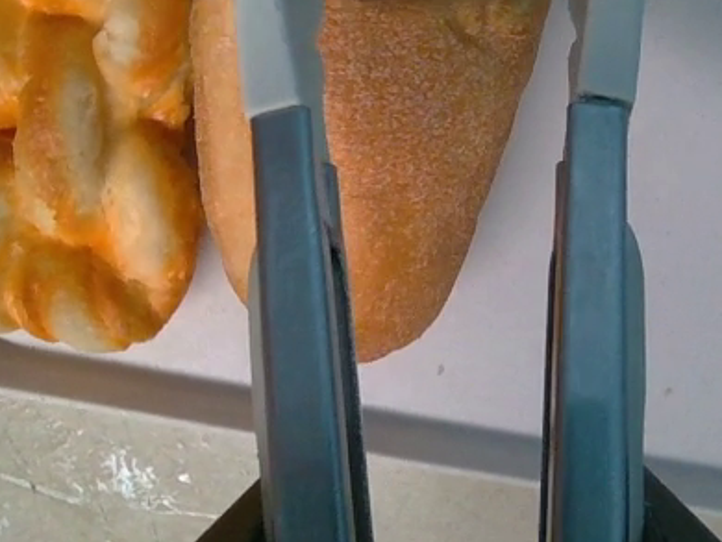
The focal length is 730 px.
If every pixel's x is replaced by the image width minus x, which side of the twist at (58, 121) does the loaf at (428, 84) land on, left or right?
Left

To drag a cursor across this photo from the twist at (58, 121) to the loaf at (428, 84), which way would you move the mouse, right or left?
Right

